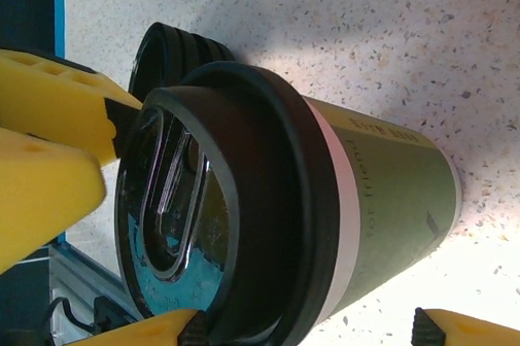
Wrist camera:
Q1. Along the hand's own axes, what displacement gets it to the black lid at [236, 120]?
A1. 1.7 centimetres to the left / 4.3 centimetres up / 2.2 centimetres forward

